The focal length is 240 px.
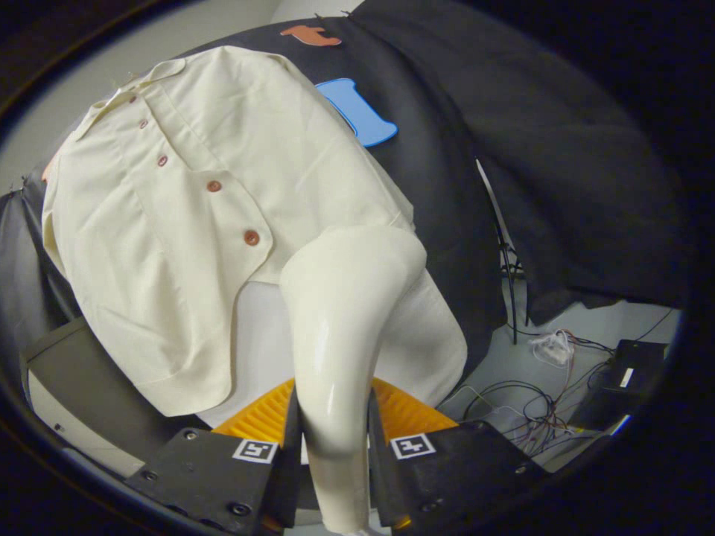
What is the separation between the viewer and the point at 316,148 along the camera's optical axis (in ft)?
0.69

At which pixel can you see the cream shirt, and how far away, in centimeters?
(188, 222), 18.0 centimeters

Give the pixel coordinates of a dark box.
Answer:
[631, 368]

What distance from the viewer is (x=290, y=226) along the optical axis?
0.717ft

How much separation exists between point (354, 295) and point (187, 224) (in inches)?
6.94

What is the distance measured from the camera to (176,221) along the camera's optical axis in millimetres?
178

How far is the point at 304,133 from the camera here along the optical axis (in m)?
0.21

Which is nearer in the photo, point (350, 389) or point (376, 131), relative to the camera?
point (350, 389)

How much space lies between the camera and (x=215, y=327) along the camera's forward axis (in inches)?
7.44

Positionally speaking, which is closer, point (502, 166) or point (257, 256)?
point (257, 256)

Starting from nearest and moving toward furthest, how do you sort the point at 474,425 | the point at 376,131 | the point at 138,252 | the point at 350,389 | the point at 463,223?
the point at 474,425 → the point at 350,389 → the point at 138,252 → the point at 376,131 → the point at 463,223

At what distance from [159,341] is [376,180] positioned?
28.4 cm

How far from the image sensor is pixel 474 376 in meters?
0.96

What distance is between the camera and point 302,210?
8.61 inches

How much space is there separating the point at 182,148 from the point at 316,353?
10.37 inches

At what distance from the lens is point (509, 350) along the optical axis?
97.4cm

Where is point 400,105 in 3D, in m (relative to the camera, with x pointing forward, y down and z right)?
(0.570, -0.563, 0.143)

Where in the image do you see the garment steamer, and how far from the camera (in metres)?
(341, 327), 0.110 metres

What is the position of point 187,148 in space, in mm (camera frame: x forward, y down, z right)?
(179, -148, -173)

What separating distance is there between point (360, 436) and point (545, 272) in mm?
1056
